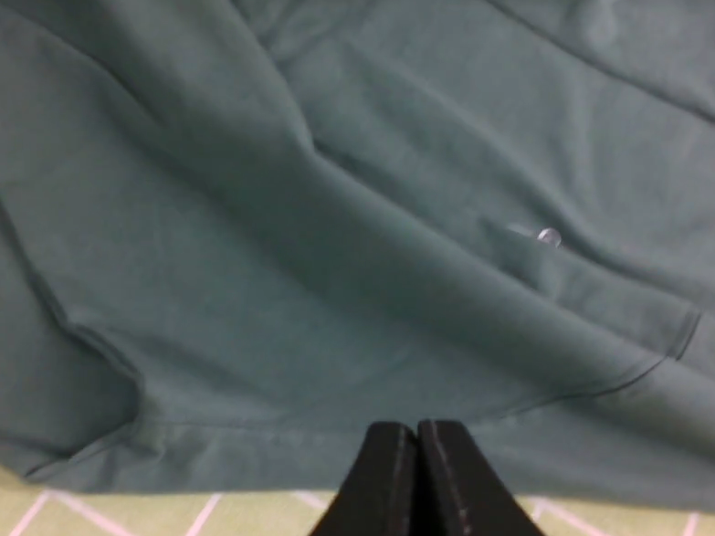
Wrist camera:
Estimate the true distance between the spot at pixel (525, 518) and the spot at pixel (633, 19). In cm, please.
36.7

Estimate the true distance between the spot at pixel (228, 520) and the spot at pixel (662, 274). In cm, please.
19.4

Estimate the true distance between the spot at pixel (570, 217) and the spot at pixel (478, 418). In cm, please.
9.8

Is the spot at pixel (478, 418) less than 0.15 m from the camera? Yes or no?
No

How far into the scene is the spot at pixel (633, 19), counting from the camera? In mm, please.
402

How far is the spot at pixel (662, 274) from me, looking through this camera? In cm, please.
33.4

